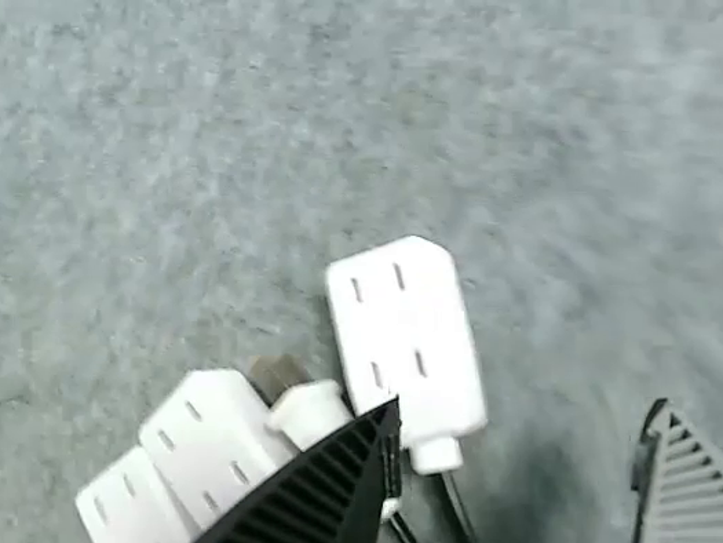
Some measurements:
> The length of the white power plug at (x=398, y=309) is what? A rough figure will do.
That's around 0.06 m.
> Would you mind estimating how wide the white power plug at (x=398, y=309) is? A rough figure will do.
Somewhere near 0.03 m.
